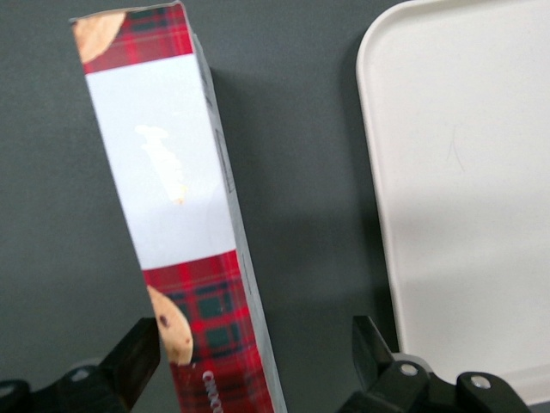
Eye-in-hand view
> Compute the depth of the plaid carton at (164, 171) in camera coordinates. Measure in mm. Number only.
119
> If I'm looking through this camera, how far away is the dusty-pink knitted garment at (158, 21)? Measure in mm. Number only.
No dusty-pink knitted garment visible.
